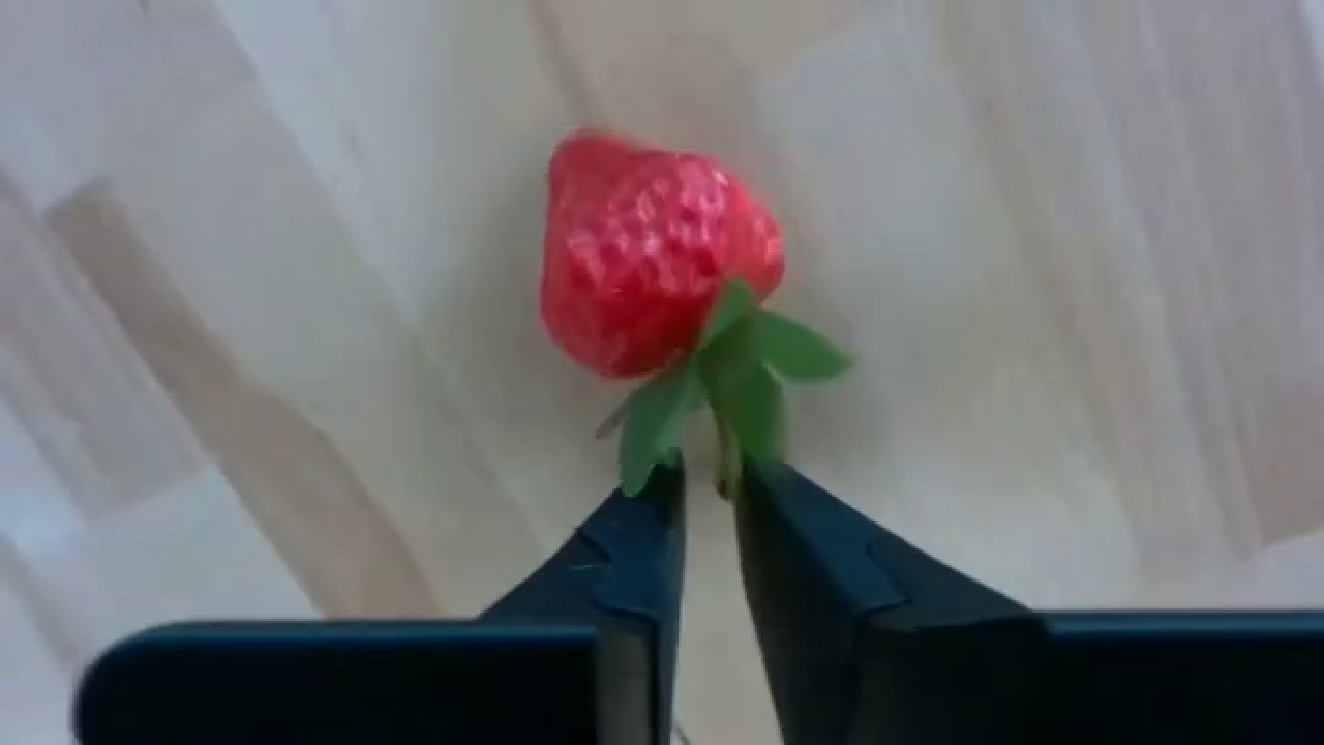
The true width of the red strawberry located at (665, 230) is 3.4cm.
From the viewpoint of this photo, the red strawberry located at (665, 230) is 8.5cm away.
